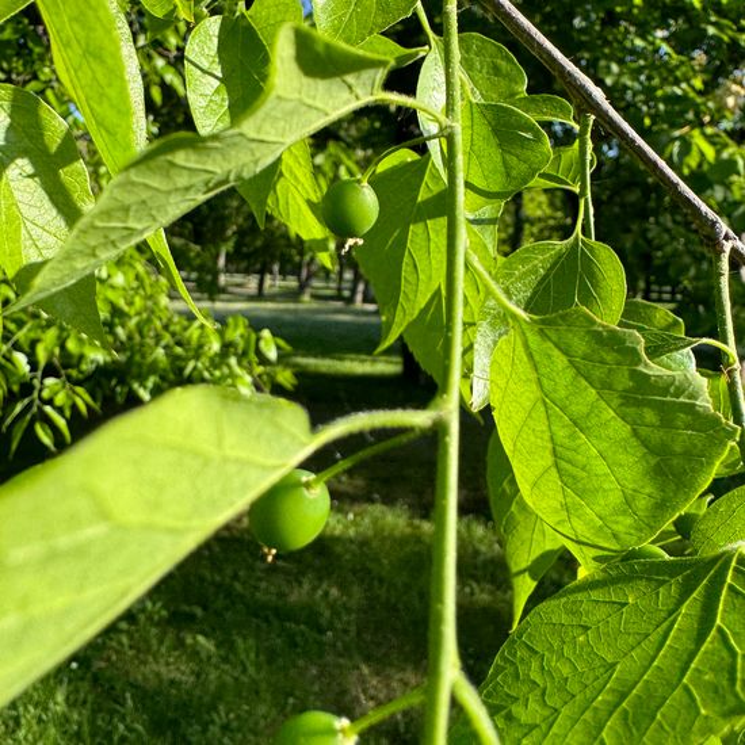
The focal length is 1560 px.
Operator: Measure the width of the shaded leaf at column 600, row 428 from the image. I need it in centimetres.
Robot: 2.9 centimeters.
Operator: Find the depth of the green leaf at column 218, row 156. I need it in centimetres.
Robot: 13.7 centimeters.
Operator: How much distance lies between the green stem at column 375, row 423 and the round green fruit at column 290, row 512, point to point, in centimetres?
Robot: 3.1 centimeters.
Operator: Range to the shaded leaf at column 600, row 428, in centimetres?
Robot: 18.5 centimeters.
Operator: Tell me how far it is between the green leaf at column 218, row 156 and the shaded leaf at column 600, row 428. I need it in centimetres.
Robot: 6.8 centimeters.
